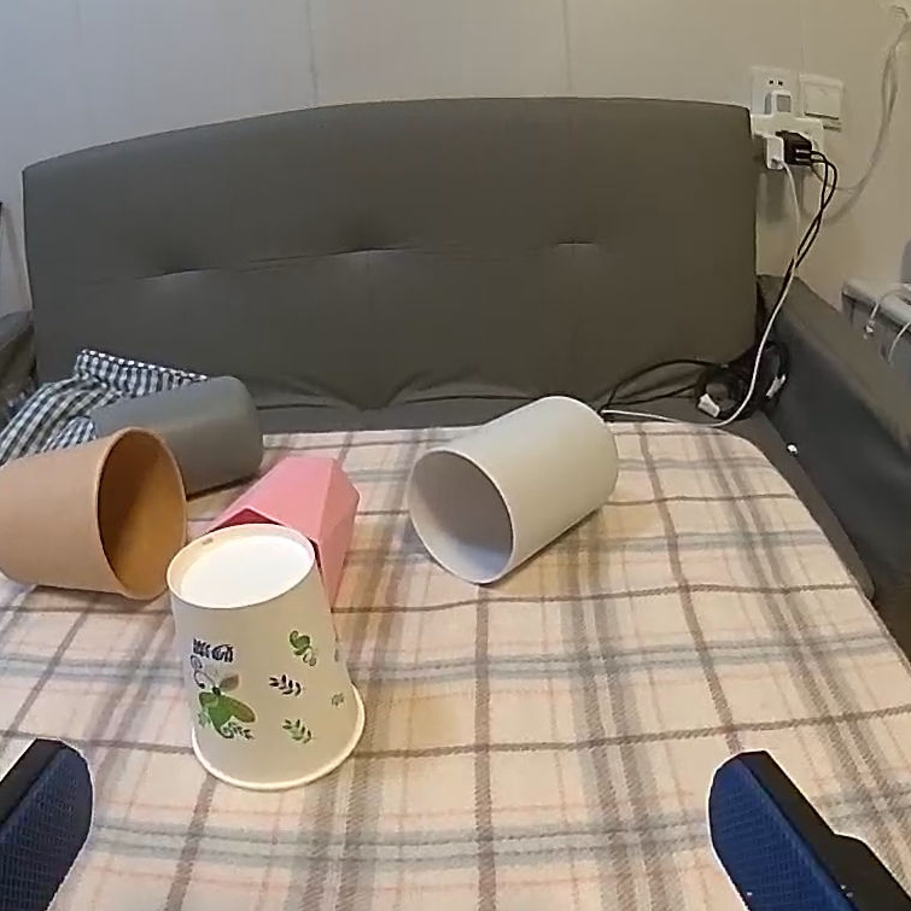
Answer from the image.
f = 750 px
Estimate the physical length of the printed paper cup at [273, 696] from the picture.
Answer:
9.8 centimetres.
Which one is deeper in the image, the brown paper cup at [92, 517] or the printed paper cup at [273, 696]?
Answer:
The brown paper cup.
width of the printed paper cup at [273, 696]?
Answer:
5.5 centimetres.
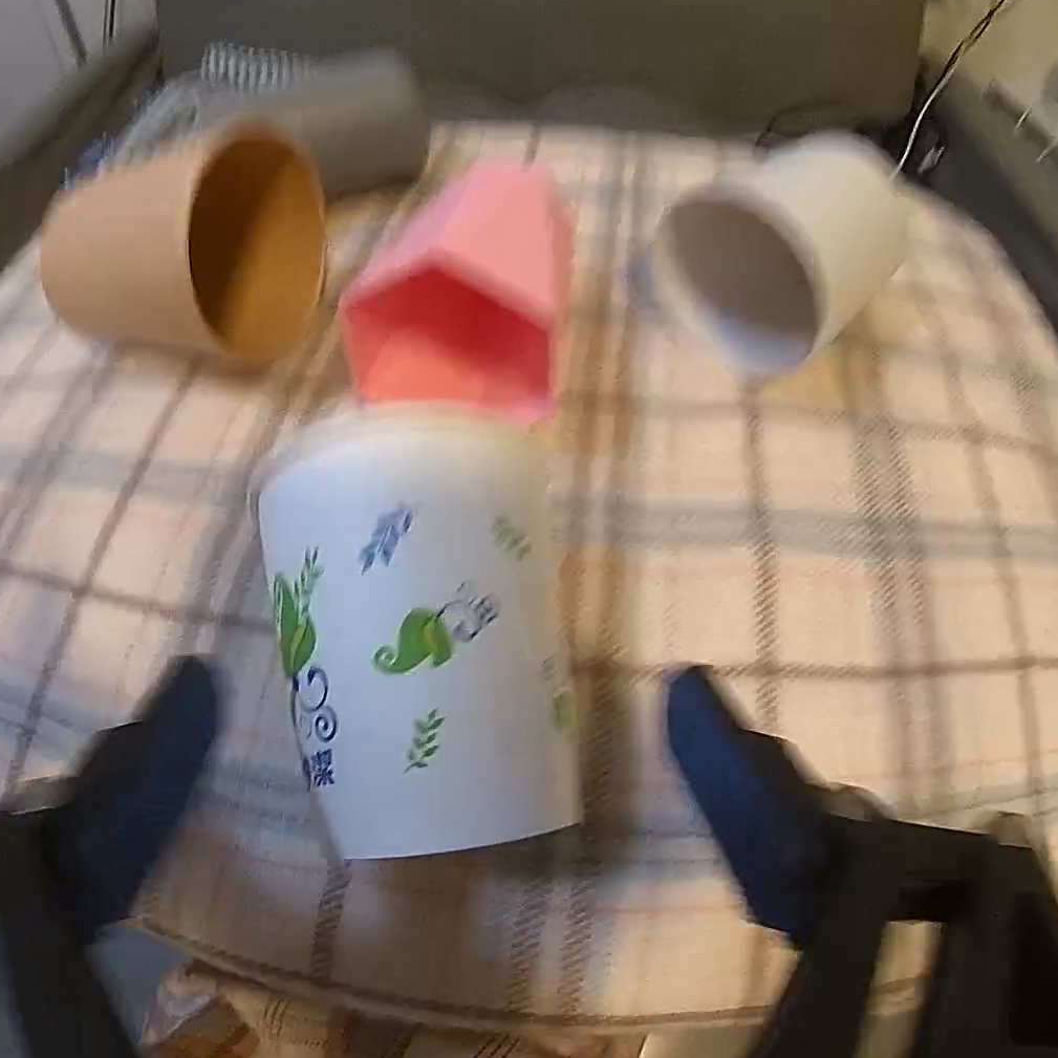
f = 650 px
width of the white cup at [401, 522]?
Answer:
5.3 centimetres.
